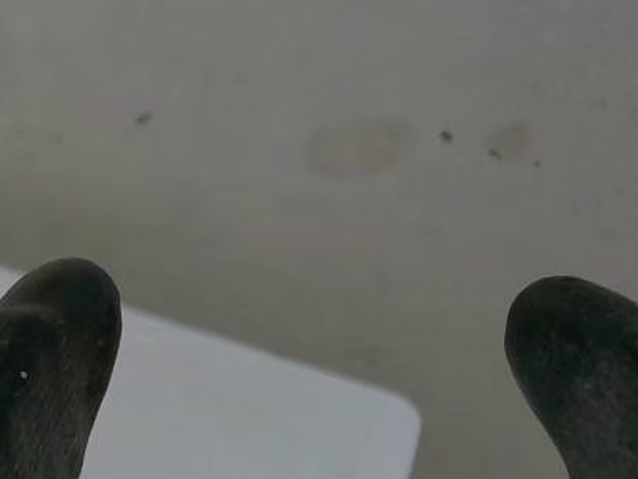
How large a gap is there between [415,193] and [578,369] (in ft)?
1.32

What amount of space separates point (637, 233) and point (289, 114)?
259mm

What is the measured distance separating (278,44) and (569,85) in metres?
0.20

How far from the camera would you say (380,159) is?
1.583ft

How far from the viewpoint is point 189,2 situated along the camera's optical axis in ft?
1.60

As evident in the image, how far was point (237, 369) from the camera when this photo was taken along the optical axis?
1.404 ft

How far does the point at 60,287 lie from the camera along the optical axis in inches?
3.36

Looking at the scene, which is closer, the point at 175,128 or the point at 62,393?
the point at 62,393

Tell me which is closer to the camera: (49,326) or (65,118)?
(49,326)

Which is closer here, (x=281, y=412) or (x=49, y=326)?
(x=49, y=326)

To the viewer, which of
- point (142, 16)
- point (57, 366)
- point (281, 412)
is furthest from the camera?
point (142, 16)

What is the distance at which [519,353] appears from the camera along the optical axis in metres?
0.10

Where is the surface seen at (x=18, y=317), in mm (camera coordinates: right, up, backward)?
(-36, -9, -74)

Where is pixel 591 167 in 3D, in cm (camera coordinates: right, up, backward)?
(18.1, 4.8, -43.9)

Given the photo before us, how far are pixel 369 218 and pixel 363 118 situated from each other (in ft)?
0.25

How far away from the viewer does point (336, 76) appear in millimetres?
473

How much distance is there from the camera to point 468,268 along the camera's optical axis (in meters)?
0.49

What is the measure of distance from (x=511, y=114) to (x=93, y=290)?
0.40m

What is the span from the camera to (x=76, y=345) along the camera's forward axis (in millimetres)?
79

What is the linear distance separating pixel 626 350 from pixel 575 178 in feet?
1.30

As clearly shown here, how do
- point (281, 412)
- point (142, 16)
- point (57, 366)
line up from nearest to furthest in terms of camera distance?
1. point (57, 366)
2. point (281, 412)
3. point (142, 16)

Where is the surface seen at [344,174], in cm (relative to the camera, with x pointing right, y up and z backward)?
(1.9, 5.0, -49.5)

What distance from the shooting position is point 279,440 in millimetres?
371
